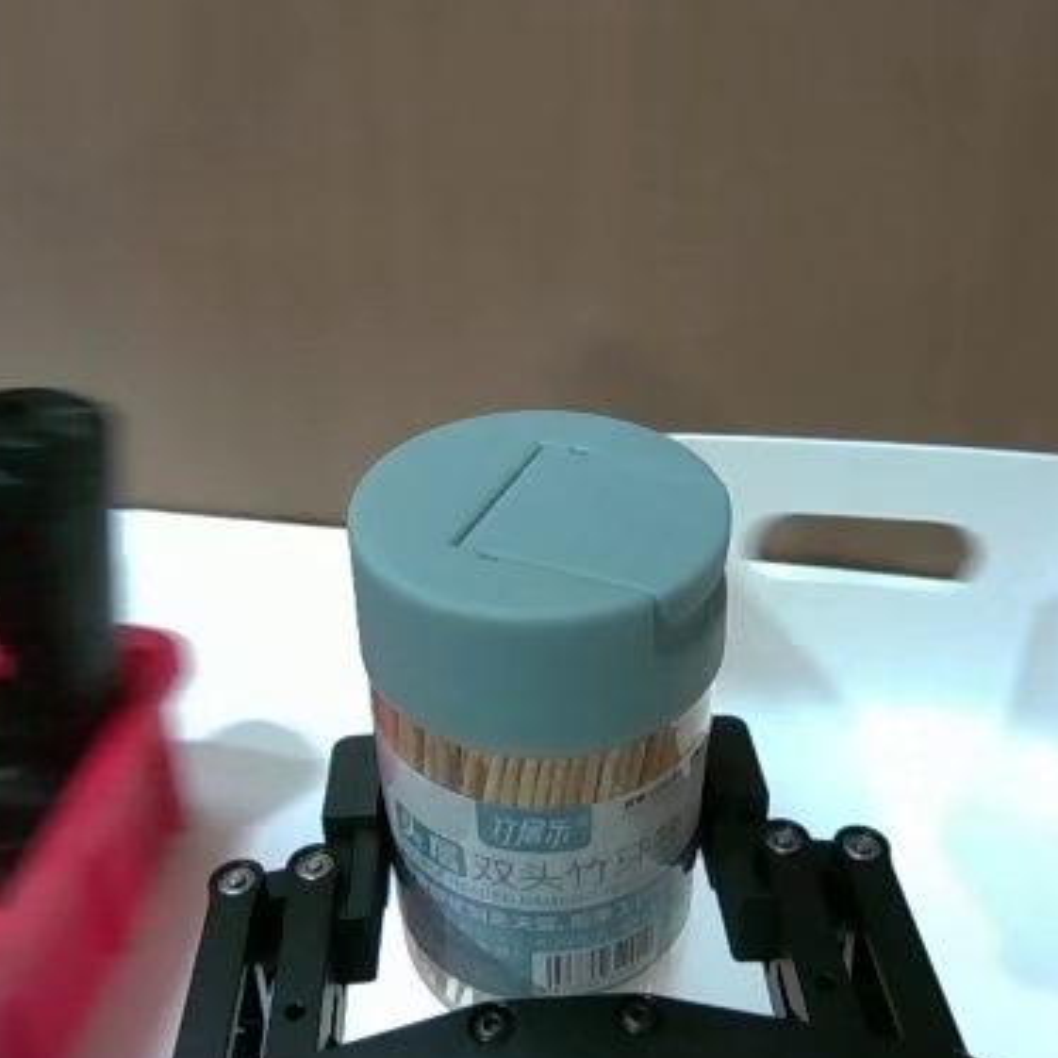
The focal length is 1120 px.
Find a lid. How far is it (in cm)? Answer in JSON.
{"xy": [536, 547], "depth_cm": 12.2}
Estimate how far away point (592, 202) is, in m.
0.443
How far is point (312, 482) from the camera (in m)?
0.537
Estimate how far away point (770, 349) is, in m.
0.463
